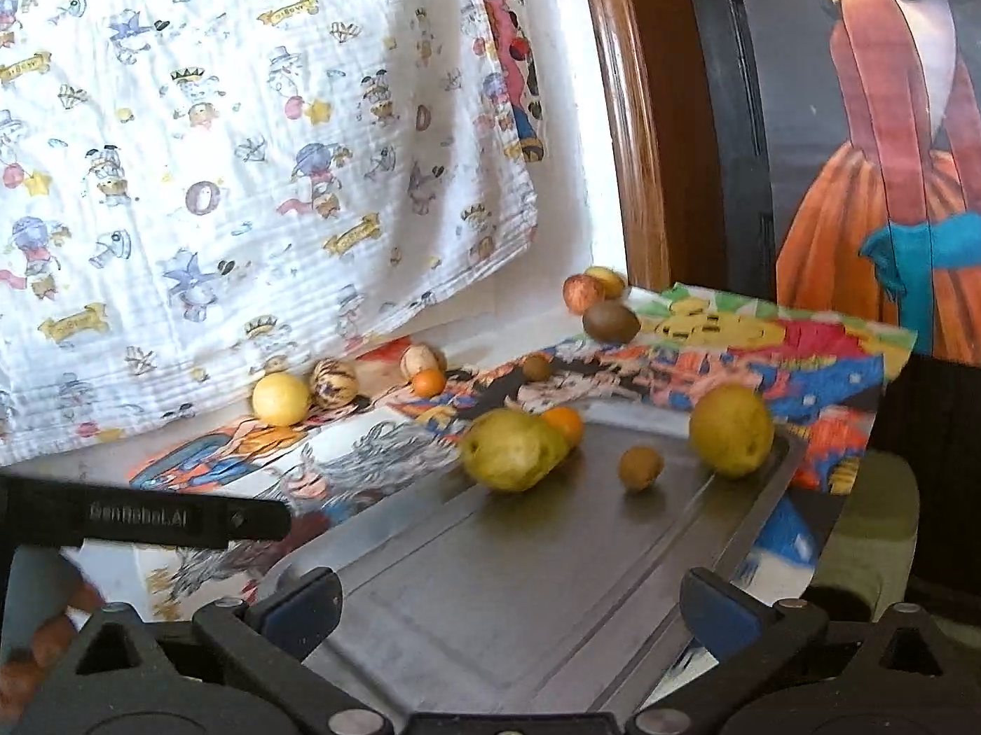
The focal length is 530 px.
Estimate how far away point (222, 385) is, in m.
0.461
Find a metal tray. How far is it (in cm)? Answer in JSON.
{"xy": [504, 593], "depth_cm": 24.7}
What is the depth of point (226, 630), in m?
0.073
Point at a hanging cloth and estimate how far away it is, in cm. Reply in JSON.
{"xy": [224, 173], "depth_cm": 39.7}
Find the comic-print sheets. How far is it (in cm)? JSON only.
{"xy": [750, 362], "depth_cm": 44.4}
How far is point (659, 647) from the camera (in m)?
0.184
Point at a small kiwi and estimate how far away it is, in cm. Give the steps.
Position in the image: (640, 467)
Edges: (617, 469), (663, 469)
Apparent size = 663 - 617 = 46 px
Physical size ≈ 2.7 cm
Depth = focal length × physical size / apparent size = 530 × 2.7 / 46 = 31.1 cm
